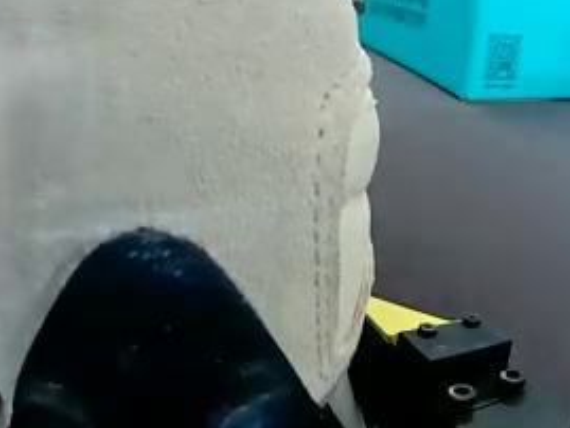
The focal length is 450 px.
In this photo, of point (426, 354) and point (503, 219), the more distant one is point (503, 219).
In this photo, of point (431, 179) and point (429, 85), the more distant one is point (429, 85).
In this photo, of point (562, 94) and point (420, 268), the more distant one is point (562, 94).
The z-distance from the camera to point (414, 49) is 17 inches.
